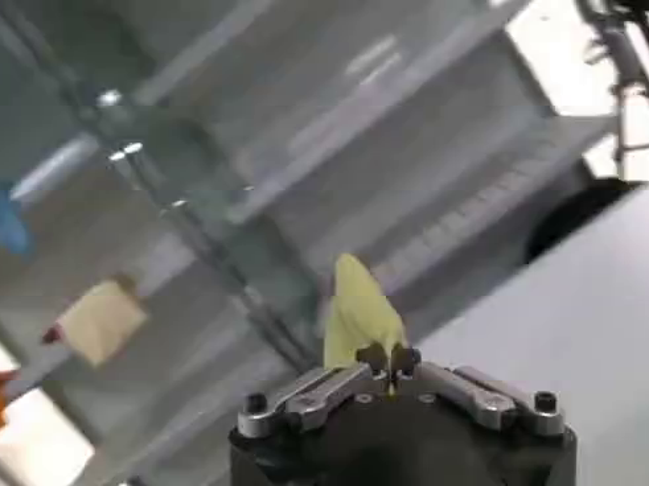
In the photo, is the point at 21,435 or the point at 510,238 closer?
the point at 510,238

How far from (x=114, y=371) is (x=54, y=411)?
1.799 ft

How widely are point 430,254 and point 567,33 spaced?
2.847 feet

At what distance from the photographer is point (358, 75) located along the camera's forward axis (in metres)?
1.332

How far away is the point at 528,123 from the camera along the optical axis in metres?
1.322

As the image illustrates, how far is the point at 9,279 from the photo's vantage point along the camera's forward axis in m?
1.473

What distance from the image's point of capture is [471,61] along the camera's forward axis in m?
1.293

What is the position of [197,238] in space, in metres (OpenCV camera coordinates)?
(-0.265, -0.010, 0.946)

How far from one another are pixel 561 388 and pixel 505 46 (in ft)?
3.948

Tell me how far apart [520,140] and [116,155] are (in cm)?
108.2

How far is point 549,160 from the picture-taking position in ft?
3.353

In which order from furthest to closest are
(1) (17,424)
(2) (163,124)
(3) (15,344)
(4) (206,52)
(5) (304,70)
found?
(1) (17,424)
(3) (15,344)
(5) (304,70)
(2) (163,124)
(4) (206,52)

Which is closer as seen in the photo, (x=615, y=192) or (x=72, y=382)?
(x=615, y=192)

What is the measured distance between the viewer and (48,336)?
126.0cm

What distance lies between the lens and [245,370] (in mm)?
1213

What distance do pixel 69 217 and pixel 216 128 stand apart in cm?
53.5

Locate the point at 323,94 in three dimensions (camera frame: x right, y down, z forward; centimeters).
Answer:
(-0.1, -45.4, 134.4)

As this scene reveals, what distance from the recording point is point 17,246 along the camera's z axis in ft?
3.543

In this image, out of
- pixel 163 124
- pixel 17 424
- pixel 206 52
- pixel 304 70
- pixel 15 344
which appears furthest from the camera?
pixel 17 424

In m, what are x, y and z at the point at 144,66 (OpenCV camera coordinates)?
(-0.522, -0.516, 1.324)

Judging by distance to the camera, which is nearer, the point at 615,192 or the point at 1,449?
the point at 615,192

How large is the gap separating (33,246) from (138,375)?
1.739ft

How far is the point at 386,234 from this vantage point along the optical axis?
138.3 centimetres
